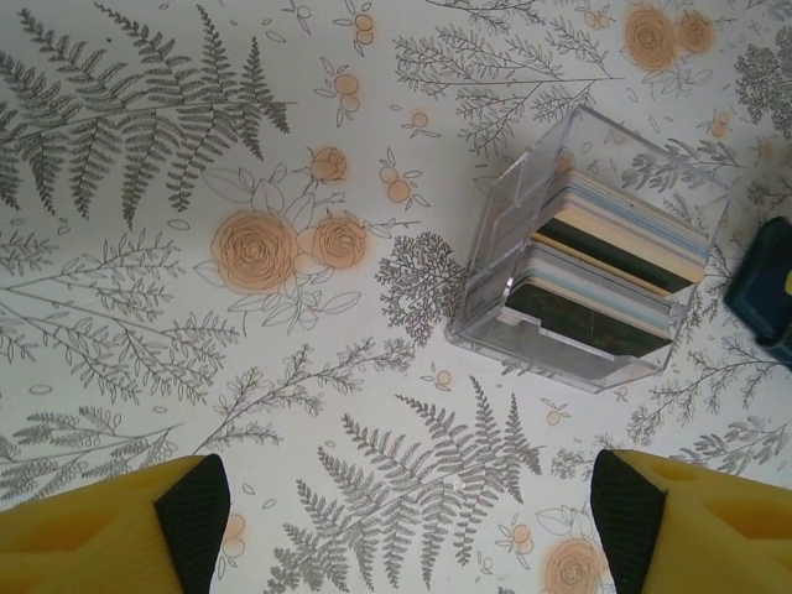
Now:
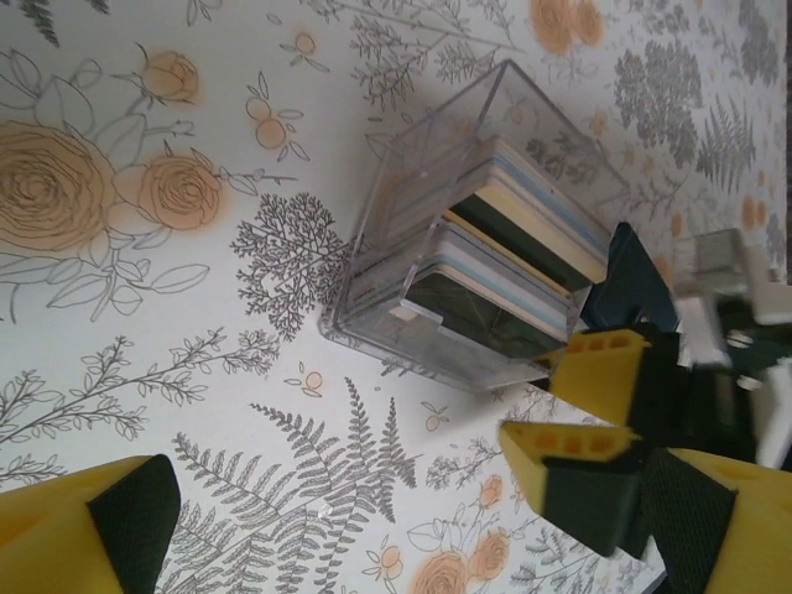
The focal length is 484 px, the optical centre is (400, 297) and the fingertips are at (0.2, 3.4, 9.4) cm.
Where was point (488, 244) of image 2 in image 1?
[576, 257]
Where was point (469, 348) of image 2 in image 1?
[576, 348]
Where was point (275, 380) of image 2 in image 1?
[413, 377]
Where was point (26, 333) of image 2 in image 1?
[251, 343]
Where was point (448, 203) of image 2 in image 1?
[535, 227]
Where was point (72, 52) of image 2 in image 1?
[270, 162]
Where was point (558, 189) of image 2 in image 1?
[639, 203]
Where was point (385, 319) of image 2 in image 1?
[495, 325]
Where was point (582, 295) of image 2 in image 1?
[683, 294]
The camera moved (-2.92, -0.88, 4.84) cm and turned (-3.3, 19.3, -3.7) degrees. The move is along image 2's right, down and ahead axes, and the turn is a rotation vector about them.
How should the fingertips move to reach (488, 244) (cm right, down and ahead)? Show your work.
In image 1: (576, 257)
Lens distortion: small
With the camera's turn undone = (576, 257) rotated by (3.3, -19.3, 3.7) degrees = (409, 238)
Parallax in x = 409 - 488 = -79 px
Pixels from centre = 409 - 400 = 9 px
Depth = (focal length * move right - pixels from centre * move ahead) / parallax = (484 * (-2.92) - 9 * 4.84) / (-79) = (-1413.28 - 43.56) / (-79) = -1456.84 / (-79) = 18.4 cm
Right of the camera = (x - centre x) * depth / focal length = (488 - 400) * 18.4 / 484 = 3.3 cm
Down from the camera = (y - centre y) * depth / focal length = (244 - 297) * 18.4 / 484 = -2.0 cm
Offset = (right, down, depth) - fingertips = (3.3, -2.0, 18.4) - (0.2, 3.4, 9.4) = (3.1, -5.4, 9.0) cm
Between the fingers? no
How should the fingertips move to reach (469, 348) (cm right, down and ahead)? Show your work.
In image 1: (576, 348)
Lens distortion: small
With the camera's turn undone = (576, 348) rotated by (3.3, -19.3, 3.7) degrees = (403, 323)
Parallax in x = 403 - 469 = -66 px
Pixels from centre = 403 - 400 = 3 px
Depth = (focal length * move right - pixels from centre * move ahead) / parallax = (484 * (-2.92) - 3 * 4.84) / (-66) = (-1413.28 - 14.52) / (-66) = -1427.8 / (-66) = 21.6 cm
Right of the camera = (x - centre x) * depth / focal length = (469 - 400) * 21.6 / 484 = 3.1 cm
Down from the camera = (y - centre y) * depth / focal length = (348 - 297) * 21.6 / 484 = 2.3 cm
Offset = (right, down, depth) - fingertips = (3.1, 2.3, 21.6) - (0.2, 3.4, 9.4) = (2.9, -1.1, 12.2) cm
Between the fingers? no
